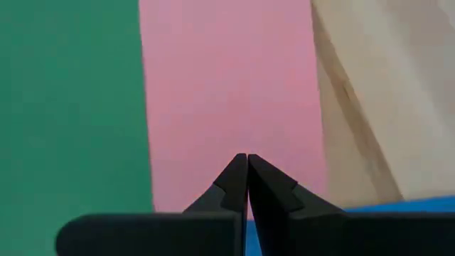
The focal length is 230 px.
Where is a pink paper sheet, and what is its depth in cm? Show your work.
Pixel: (229, 57)
Opposite edges: (147, 106), (318, 94)
Size in pixels = sqrt((318 - 147)^2 + (106 - 94)^2) = 171 px
Actual size ≈ 11.2 cm
Depth = focal length * actual size / size in pixels = 230 * 11.2 / 171 = 15.1 cm
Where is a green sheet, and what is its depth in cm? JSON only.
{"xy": [75, 170], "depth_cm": 14.2}
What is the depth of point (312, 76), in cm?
15.2
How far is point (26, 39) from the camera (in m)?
0.17
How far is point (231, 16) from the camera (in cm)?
16.6
